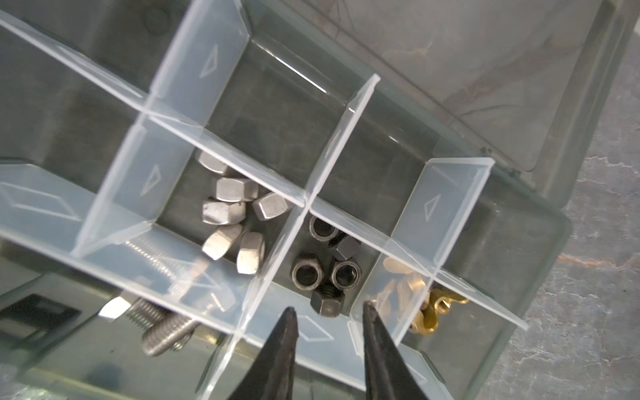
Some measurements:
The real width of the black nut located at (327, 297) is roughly 0.021 metres.
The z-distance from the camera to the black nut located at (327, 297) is 0.149 metres.
